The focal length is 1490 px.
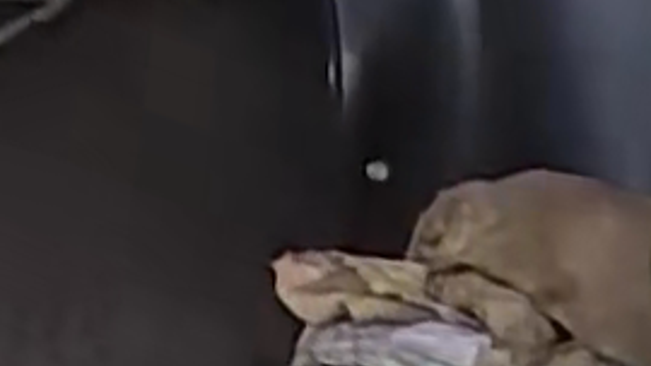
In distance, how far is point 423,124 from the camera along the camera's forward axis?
98.5 cm

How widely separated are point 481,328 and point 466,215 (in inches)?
2.40

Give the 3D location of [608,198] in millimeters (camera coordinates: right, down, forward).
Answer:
(130, 7, 691)

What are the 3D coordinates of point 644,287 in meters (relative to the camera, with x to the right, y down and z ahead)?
(0.142, 0.047, 0.670)

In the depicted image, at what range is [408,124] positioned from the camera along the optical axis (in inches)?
39.13

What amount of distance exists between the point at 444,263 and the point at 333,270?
6.4 centimetres

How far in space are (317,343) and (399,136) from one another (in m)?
0.31

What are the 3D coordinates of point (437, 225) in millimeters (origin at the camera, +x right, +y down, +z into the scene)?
(56, 21, 742)

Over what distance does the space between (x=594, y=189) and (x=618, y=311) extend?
62mm

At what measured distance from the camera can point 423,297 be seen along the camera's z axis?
2.363 feet

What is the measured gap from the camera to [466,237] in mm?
712

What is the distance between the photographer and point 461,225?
718mm

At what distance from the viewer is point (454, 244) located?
0.72 metres

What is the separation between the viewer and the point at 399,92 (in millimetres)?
971

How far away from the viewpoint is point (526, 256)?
2.266ft

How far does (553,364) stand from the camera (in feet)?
2.21
